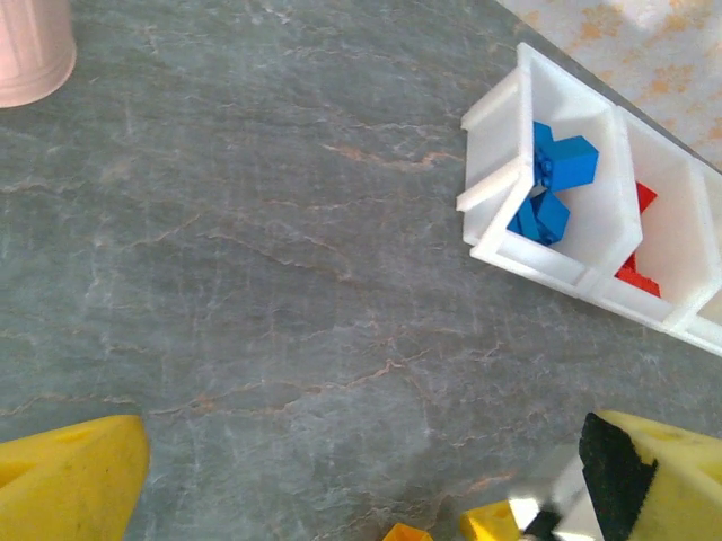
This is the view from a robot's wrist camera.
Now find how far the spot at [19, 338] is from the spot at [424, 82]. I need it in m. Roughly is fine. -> 0.37 metres
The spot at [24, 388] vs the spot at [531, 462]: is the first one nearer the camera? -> yes
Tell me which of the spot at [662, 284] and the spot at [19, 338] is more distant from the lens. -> the spot at [662, 284]
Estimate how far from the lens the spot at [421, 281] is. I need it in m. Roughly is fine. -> 0.34 metres
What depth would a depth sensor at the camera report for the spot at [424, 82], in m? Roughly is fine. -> 0.41 metres
